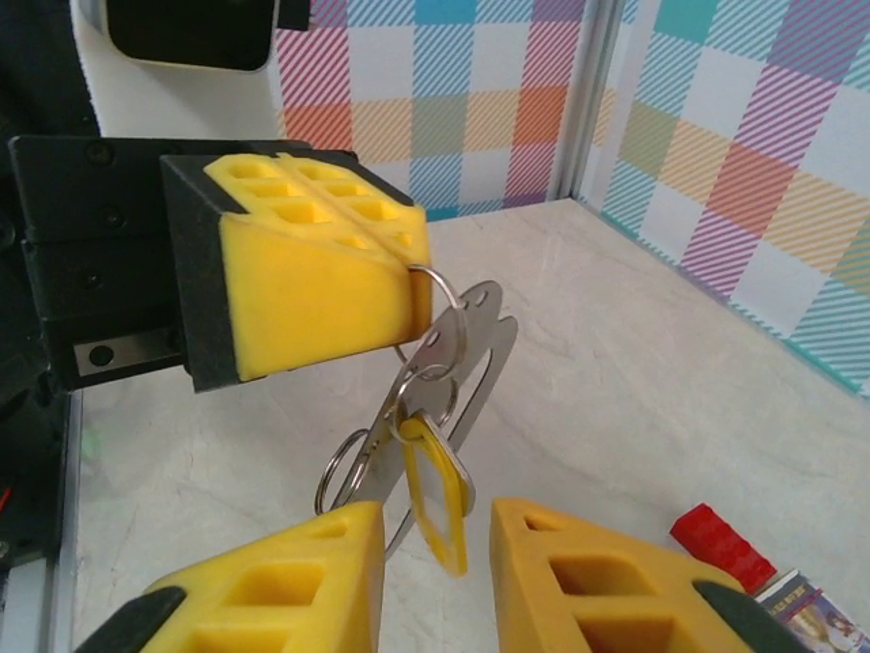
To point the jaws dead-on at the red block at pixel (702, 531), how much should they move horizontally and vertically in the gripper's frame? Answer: right 20.2 cm; down 23.9 cm
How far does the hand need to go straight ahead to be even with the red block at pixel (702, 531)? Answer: approximately 22.2 cm
